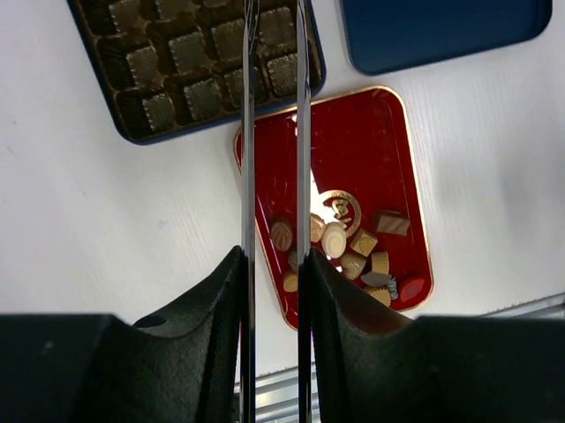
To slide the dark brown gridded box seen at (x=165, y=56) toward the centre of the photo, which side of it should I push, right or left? left
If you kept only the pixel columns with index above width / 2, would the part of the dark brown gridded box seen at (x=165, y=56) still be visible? no
